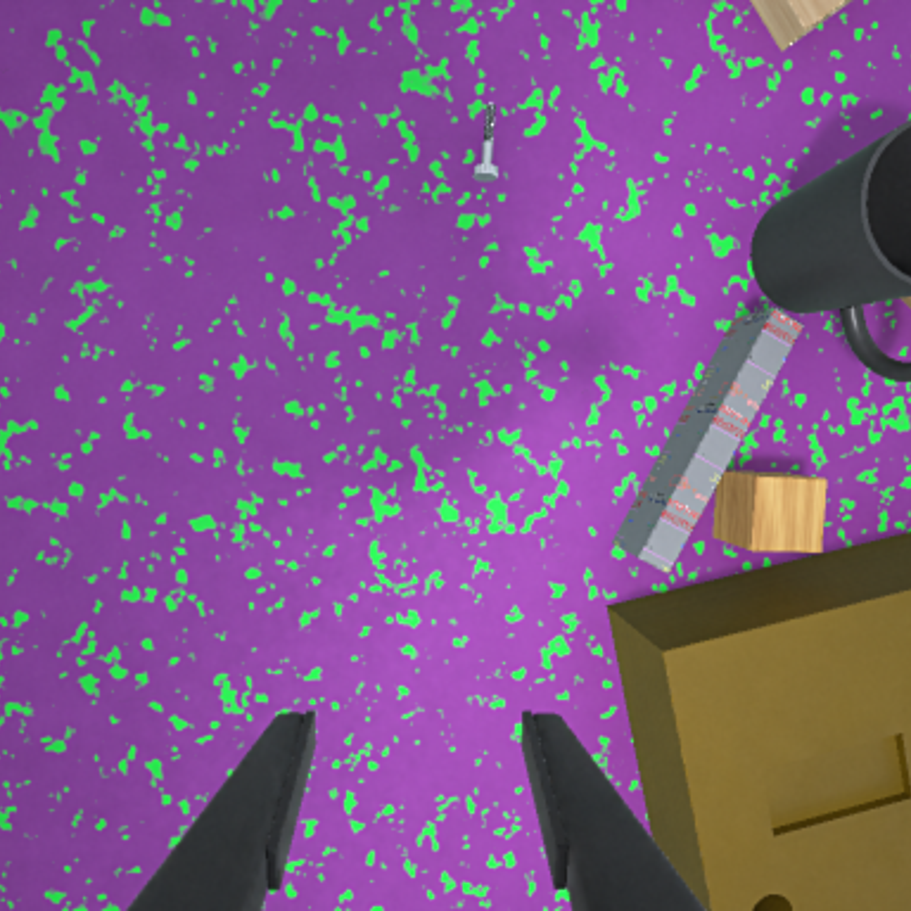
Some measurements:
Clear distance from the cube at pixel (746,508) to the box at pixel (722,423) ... 15 millimeters
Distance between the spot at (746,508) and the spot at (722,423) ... 47 millimeters
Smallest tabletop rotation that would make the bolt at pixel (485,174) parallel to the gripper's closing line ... 86 degrees
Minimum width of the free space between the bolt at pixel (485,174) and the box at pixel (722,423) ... 146 millimeters
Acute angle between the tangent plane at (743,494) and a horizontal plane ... 89 degrees
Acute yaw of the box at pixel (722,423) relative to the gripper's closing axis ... 62 degrees
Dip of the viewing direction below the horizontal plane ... 82 degrees
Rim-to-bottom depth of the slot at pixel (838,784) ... 4 millimeters
